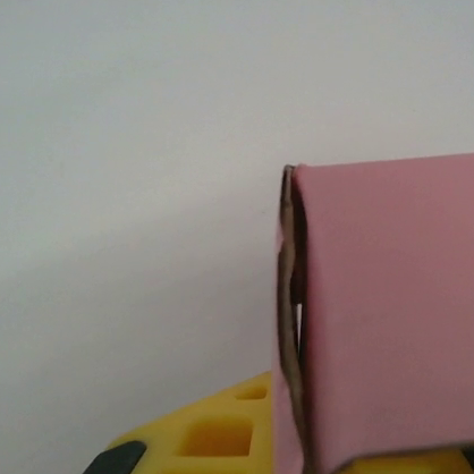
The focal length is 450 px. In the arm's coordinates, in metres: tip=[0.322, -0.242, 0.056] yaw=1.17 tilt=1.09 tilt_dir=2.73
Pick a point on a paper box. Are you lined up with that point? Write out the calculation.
Paper box: at (404, 260)
Spot straight below the gripper: (312, 397)
Offset right in the image ≈ 0.016 m
Offset up in the image ≈ 0.016 m
Image right, in the arm's axes = (cos(yaw), sin(yaw)) = (cos(1.17), sin(1.17)) = (0.390, 0.921)
Image up, in the arm's axes = (-sin(yaw), cos(yaw)) = (-0.921, 0.390)
Move = offset right × image right + offset up × image up = 0.016 × (0.390, 0.921) + 0.016 × (-0.921, 0.390) = (-0.008, 0.021) m
Target = tip + move = (0.322, -0.242) + (-0.008, 0.021) = (0.314, -0.221) m
Distance to move = √((-0.008)² + 0.021²) = 0.022 m
Lined up (within 0.02 m)? 0.022 ≥ 0.02, so no
